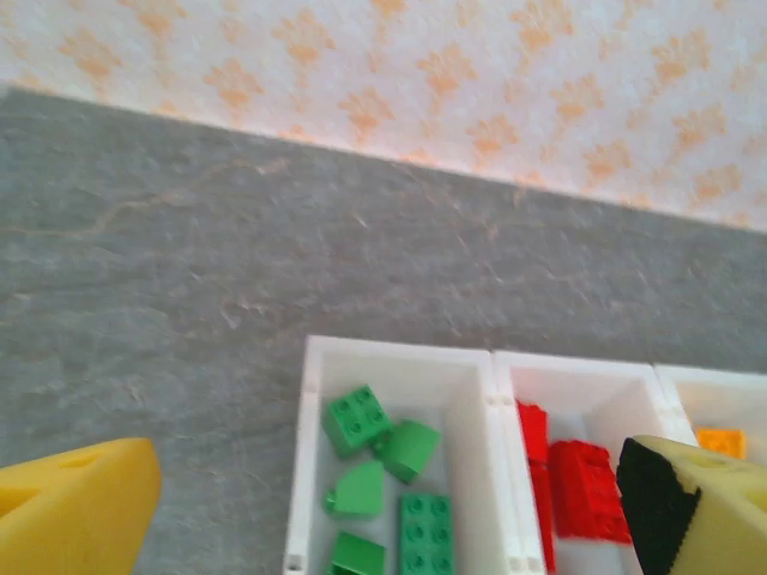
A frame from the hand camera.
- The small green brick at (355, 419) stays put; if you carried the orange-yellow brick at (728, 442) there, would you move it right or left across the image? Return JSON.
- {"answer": "left"}
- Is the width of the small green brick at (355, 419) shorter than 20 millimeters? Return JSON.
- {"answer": false}
